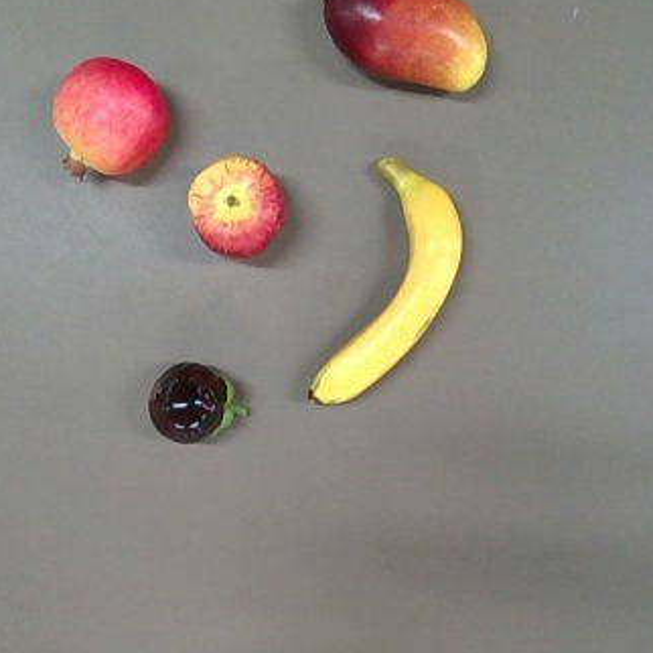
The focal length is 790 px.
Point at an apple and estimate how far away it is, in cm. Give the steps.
Location: (240, 209)
Endpoints: (201, 171), (270, 240)
Apparent size = √((270 - 201)² + (240 - 171)²) = 98 px
Real size ≈ 6.7 cm
Distance from the camera = focal length × real size / apparent size = 790 × 6.7 / 98 = 54.0 cm
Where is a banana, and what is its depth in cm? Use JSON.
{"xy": [424, 282], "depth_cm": 57.7}
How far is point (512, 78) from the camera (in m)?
0.586
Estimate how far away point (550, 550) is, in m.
0.644
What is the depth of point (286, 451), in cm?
63.8
